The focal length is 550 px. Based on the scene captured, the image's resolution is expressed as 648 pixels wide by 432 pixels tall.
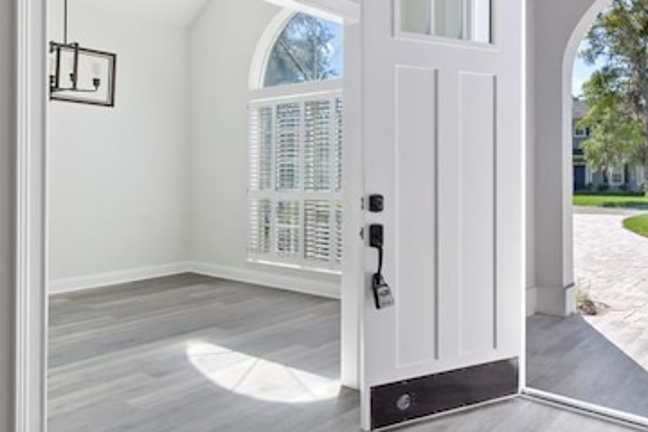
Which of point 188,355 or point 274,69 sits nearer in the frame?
point 188,355

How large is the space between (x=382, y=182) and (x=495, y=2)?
1.14m

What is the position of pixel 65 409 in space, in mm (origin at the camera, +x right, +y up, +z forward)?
(-1273, -962, 3189)

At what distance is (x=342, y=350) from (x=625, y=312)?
2585 millimetres

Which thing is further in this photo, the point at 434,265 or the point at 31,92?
the point at 434,265

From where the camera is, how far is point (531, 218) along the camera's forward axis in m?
4.29

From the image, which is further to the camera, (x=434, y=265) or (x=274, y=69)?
(x=274, y=69)

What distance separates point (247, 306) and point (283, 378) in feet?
6.13

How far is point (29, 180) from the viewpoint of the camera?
193cm

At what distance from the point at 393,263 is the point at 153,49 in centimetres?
490

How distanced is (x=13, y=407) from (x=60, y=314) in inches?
138

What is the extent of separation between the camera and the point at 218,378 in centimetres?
348

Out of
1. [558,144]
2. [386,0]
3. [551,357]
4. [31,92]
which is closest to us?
[31,92]

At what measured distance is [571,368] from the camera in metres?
3.22

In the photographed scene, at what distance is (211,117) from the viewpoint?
260 inches

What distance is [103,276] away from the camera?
6295 mm

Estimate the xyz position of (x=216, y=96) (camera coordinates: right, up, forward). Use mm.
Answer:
(-1192, 1394, 6496)

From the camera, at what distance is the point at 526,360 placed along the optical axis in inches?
134

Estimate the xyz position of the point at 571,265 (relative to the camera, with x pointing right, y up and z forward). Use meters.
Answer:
(2.05, -0.42, 4.33)

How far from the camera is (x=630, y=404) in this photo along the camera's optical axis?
106 inches

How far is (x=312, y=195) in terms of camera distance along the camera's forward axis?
570 centimetres

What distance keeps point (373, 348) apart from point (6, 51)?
1.80 m

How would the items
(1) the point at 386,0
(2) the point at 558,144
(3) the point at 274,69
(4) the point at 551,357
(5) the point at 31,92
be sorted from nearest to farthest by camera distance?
1. (5) the point at 31,92
2. (1) the point at 386,0
3. (4) the point at 551,357
4. (2) the point at 558,144
5. (3) the point at 274,69
